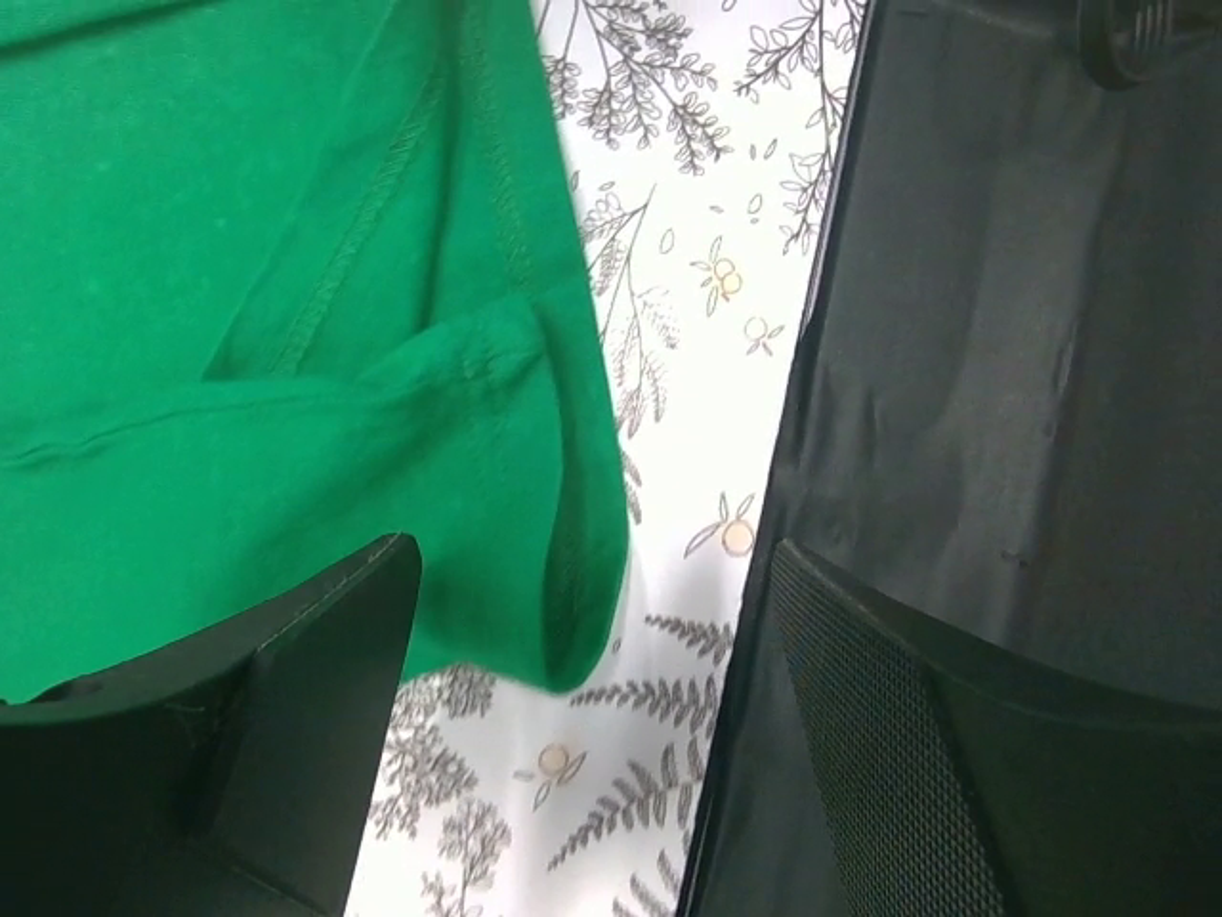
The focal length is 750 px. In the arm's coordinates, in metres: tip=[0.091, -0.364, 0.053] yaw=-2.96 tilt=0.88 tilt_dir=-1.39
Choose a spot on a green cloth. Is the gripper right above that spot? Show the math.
Green cloth: pixel (298, 335)
Where the gripper would land: (589, 538)
Error right in the picture ≈ -0.072 m
Error up in the picture ≈ 0.049 m
Picture right, in the arm's axes = (cos(yaw), sin(yaw)) = (cos(-2.96), sin(-2.96)) = (-0.984, -0.181)
Picture up, in the arm's axes = (-sin(yaw), cos(yaw)) = (0.181, -0.984)
Move = error right * picture right + error up * picture up = -0.072 * (-0.984, -0.181) + 0.049 * (0.181, -0.984) = (0.080, -0.035) m
Target = tip + move = (0.091, -0.364) + (0.080, -0.035) = (0.171, -0.399) m
Distance to move = sqrt(0.080^2 + (-0.035)^2) = 0.087 m
Lined up (within 0.02 m)? 0.087 >= 0.02, so no
